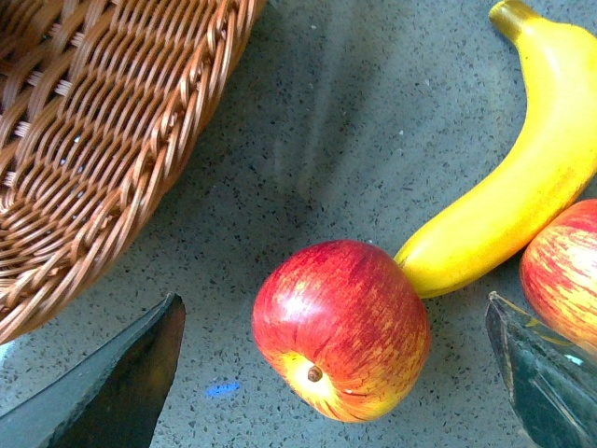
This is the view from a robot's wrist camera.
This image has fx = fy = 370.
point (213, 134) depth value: 223 millimeters
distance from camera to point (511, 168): 188 millimeters
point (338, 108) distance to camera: 227 millimeters
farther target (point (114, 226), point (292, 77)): point (292, 77)
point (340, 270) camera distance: 142 millimeters
